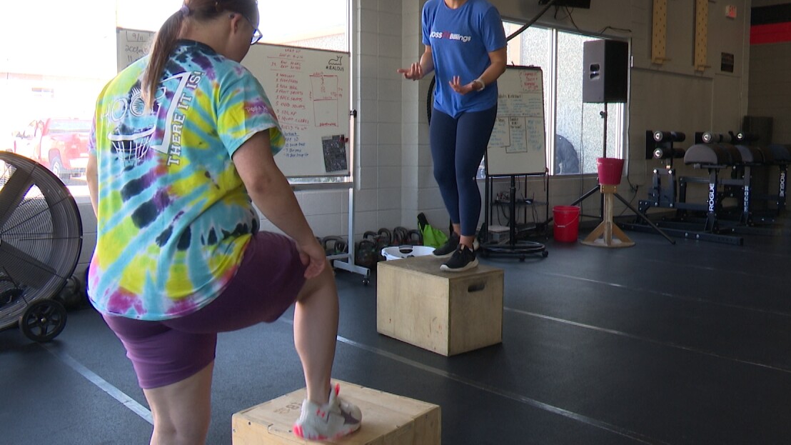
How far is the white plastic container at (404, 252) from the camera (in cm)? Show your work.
Endpoints: (381, 254), (434, 248)
Actual span ≈ 36.1 cm
Apparent span = sqrt((434 - 381)^2 + (254 - 248)^2) = 53 px
Focal length ≈ 670 px
Depth = focal length * actual span / apparent span = 670 * 36.1 / 53 = 456.4 cm
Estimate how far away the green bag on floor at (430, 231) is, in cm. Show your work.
Endpoints: (416, 217), (445, 242)
Actual span ≈ 30.0 cm
Apparent span = sqrt((445 - 416)^2 + (242 - 217)^2) = 38 px
Depth = focal length * actual span / apparent span = 670 * 30.0 / 38 = 528.9 cm
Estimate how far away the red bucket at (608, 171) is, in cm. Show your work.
Endpoints: (610, 157), (610, 185)
Actual span ≈ 24.0 cm
Apparent span = 185 - 157 = 28 px
Depth = focal length * actual span / apparent span = 670 * 24.0 / 28 = 574.3 cm
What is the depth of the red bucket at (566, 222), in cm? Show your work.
Endpoints: (566, 205), (566, 243)
Actual span ≈ 35.3 cm
Apparent span = 243 - 205 = 38 px
Depth = focal length * actual span / apparent span = 670 * 35.3 / 38 = 622.4 cm
